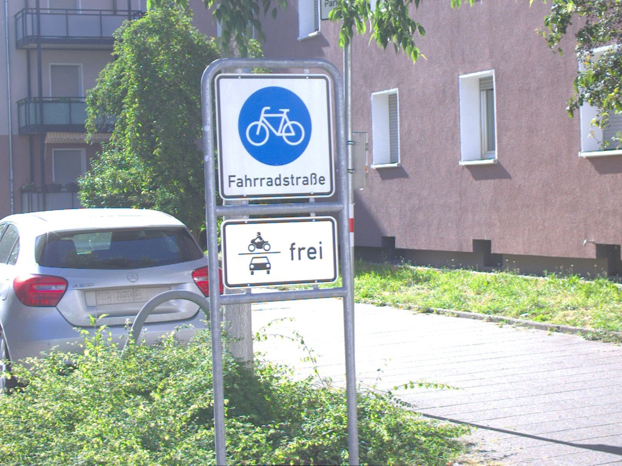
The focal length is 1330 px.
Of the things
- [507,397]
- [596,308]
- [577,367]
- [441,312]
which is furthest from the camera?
[441,312]

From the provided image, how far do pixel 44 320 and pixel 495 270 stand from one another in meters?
12.7

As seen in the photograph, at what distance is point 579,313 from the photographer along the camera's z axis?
46.1 feet

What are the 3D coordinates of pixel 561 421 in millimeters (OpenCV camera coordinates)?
(1598, 1195, 8515)

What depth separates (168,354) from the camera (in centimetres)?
873

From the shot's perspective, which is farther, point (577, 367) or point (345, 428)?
point (577, 367)

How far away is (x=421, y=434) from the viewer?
23.6ft

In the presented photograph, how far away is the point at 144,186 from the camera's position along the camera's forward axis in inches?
1091

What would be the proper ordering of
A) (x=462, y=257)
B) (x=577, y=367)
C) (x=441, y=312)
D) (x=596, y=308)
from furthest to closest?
(x=462, y=257) → (x=441, y=312) → (x=596, y=308) → (x=577, y=367)

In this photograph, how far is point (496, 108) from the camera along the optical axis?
21310 mm

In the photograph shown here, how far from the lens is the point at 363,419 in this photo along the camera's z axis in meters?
7.30

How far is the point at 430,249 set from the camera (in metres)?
22.9

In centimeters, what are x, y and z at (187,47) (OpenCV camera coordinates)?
(-242, -361, 2608)

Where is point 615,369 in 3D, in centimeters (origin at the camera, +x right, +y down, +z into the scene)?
(242, 107, 1061)

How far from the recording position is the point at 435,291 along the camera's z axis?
17.9m

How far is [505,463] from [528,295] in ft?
28.2

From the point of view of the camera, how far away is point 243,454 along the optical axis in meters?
6.65

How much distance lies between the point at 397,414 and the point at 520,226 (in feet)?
41.1

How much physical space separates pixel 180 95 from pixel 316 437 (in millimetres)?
19144

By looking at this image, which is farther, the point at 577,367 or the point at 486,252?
the point at 486,252

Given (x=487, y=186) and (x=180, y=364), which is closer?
(x=180, y=364)

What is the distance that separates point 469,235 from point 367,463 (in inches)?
585

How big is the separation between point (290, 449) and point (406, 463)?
0.77 m
